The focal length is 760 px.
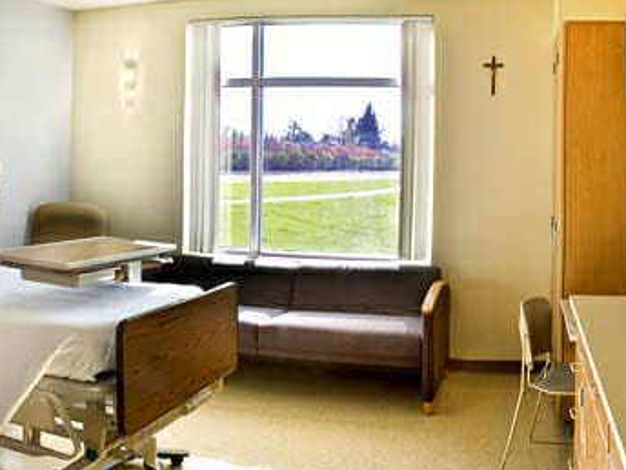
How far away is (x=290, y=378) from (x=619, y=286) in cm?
218

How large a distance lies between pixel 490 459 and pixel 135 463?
167 centimetres

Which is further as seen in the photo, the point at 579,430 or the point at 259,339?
the point at 259,339

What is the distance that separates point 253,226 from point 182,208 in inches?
21.7

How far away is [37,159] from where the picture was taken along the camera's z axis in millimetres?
5597

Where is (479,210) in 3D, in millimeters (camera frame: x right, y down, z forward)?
(1111, -167, 5120)

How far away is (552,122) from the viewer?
497cm

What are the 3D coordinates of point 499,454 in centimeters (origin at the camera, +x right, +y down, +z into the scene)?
(90, 106, 373)

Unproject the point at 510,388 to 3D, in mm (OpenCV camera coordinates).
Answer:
(1228, 956, 4800)

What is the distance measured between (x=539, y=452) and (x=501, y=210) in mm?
1825

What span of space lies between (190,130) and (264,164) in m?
0.60

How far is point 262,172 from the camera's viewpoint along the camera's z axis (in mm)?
5484

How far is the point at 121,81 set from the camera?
5.75 m

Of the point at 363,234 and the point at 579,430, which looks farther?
the point at 363,234

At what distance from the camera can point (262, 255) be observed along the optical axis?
18.0 ft

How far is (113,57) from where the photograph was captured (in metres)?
5.76

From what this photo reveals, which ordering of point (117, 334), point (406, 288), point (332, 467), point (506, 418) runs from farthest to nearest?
point (406, 288) > point (506, 418) > point (332, 467) > point (117, 334)

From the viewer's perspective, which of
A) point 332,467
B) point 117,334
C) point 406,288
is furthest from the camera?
point 406,288

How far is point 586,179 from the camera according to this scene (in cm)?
377

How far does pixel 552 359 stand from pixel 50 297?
253cm

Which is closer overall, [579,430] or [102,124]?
[579,430]

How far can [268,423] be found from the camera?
416cm

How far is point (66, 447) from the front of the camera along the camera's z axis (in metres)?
3.62
